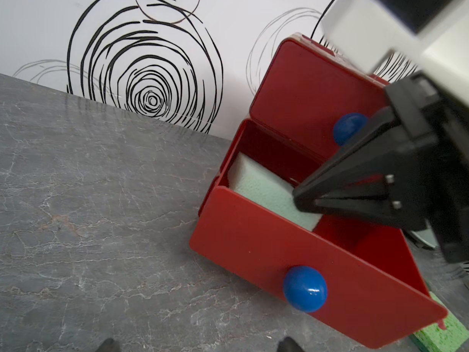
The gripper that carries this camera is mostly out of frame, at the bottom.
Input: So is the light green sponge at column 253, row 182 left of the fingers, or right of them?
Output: right
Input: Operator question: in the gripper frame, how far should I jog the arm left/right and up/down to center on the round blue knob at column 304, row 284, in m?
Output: 0.076 to the right, 0.042 down
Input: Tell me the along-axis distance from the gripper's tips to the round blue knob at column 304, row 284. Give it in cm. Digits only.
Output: 7.5
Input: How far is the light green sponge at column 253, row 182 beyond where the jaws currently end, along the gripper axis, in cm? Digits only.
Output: 15.8
